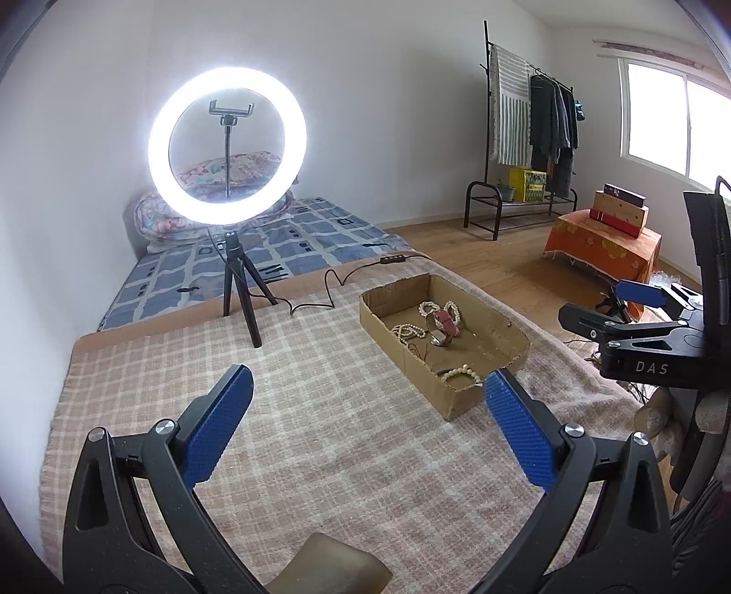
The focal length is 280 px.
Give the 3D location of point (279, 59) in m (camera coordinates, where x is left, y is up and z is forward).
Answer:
(0.507, 1.340, 1.189)

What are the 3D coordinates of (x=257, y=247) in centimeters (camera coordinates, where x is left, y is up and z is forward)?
(38.3, 14.2, 93.4)

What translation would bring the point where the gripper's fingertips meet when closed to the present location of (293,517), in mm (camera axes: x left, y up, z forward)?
(76, -206, 85)

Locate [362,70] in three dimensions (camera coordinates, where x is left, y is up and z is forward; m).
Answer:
(0.024, 1.400, 1.414)

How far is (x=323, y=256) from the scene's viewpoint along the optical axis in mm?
843

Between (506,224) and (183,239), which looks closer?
(183,239)

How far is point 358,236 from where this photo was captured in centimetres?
100.1

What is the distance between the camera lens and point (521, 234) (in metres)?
1.976

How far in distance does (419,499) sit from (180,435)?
276 mm

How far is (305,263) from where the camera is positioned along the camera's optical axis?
0.802 metres

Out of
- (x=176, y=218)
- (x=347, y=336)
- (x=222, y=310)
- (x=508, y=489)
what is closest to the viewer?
(x=508, y=489)

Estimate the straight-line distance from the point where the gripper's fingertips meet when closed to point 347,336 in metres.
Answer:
0.363

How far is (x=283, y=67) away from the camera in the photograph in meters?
1.225

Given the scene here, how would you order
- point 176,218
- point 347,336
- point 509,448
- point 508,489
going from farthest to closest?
point 176,218, point 347,336, point 509,448, point 508,489

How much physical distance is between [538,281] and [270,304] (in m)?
1.347

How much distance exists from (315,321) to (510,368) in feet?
1.154

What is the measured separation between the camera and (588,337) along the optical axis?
13.7cm

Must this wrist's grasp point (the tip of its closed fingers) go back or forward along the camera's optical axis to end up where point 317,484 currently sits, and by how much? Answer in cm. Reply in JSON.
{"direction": "forward", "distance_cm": 12.4}

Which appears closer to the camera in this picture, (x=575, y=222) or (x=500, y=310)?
(x=500, y=310)

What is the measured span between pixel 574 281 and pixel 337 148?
165.0 cm

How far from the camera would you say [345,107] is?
1.502m

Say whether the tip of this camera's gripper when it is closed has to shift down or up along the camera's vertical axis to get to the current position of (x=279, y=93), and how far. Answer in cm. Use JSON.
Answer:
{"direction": "up", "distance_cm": 33.0}

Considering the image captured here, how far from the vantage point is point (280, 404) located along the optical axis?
1.171 ft

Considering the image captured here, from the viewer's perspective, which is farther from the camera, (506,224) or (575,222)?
(506,224)

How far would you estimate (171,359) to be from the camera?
0.418 meters

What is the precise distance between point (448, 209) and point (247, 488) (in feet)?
7.568

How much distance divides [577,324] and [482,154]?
2.440 meters
